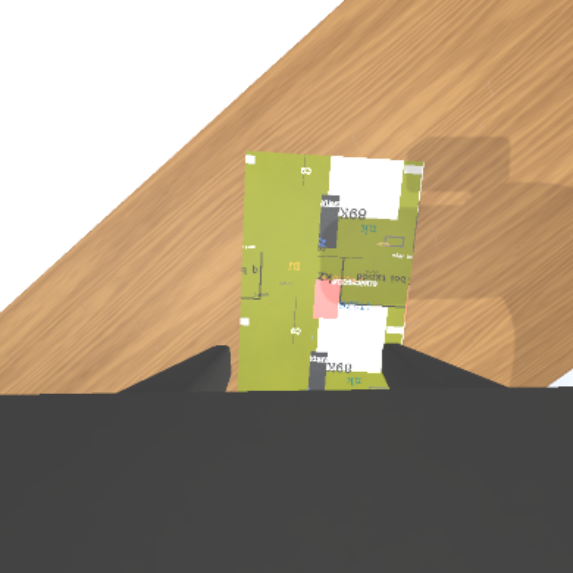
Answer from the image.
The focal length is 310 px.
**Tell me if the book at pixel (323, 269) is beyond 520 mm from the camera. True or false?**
False.

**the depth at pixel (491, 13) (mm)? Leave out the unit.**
190

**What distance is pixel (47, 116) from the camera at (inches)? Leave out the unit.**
8

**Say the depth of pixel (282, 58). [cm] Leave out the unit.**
20

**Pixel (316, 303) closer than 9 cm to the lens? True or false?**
False.

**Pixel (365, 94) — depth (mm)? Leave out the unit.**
203

